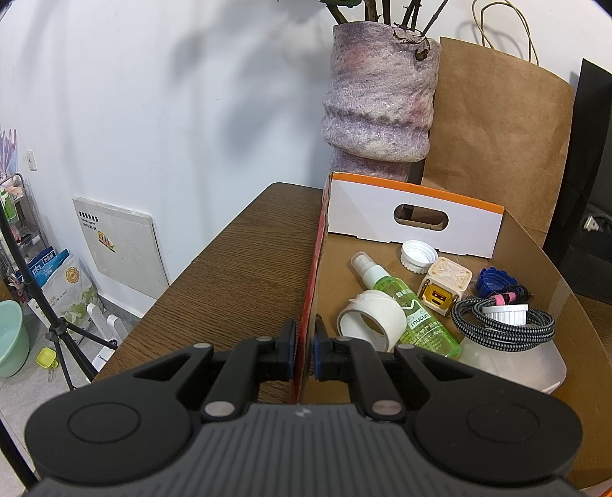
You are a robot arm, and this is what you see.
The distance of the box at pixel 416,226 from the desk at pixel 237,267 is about 0.205 metres.
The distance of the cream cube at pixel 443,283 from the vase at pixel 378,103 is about 0.183 metres.
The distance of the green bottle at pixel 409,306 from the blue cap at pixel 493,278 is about 0.128 metres.
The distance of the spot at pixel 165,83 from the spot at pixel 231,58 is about 0.157 metres.
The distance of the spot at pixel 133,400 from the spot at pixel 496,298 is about 0.264 metres.
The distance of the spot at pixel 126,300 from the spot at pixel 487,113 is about 1.156 metres.
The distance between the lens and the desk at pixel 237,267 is 0.279 metres.
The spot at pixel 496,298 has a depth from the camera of 0.211 metres.
